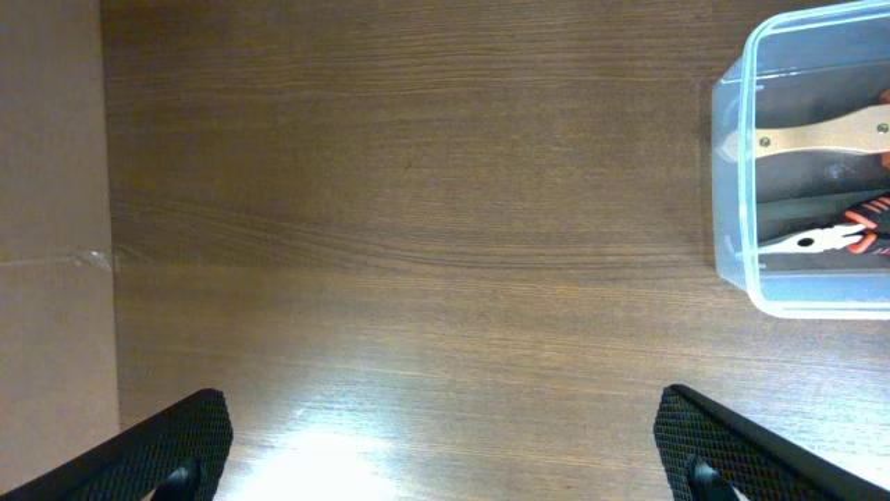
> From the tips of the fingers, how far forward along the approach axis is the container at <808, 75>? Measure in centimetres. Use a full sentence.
The container at <808, 75> lies ahead of the gripper tips, along the gripper axis, by 30.6 centimetres.
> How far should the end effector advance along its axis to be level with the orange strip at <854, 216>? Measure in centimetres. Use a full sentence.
The orange strip at <854, 216> lies ahead of the gripper tips, along the gripper axis, by 24.6 centimetres.
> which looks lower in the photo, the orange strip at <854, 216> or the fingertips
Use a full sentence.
The fingertips are lower in the photo.
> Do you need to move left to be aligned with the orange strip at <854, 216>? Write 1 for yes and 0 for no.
0
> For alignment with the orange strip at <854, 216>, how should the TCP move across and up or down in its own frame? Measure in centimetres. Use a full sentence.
To line the gripper up with the orange strip at <854, 216> in its own frame, it should move 30.8 centimetres to the right and 5.2 centimetres down.
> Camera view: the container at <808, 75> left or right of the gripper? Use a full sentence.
Aligning the TCP with the container at <808, 75> requires a shift to the right.
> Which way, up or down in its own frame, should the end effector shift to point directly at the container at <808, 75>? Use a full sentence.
To aim directly at the container at <808, 75>, the end effector must shift, in its own frame, up.
